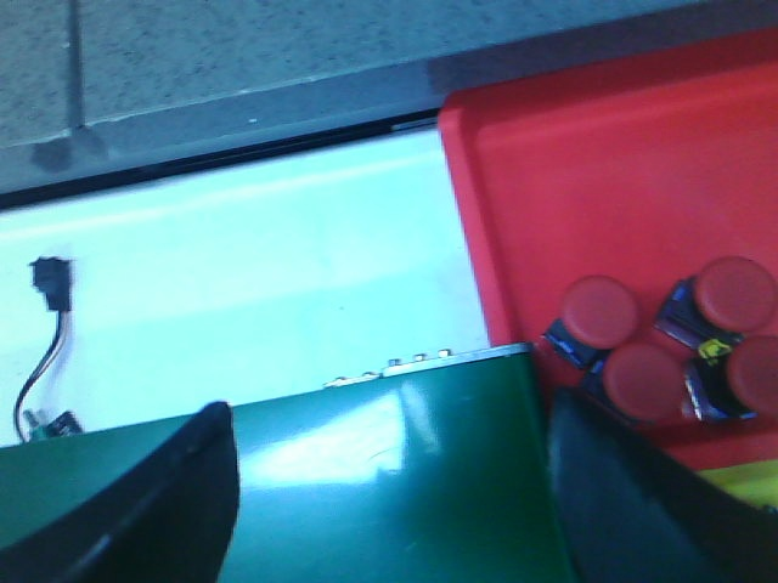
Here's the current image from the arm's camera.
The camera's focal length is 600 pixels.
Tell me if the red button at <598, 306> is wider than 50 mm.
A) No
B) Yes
A) No
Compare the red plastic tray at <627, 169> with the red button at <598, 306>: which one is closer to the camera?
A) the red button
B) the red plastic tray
A) the red button
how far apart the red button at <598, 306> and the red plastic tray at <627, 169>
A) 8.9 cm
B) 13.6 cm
B) 13.6 cm
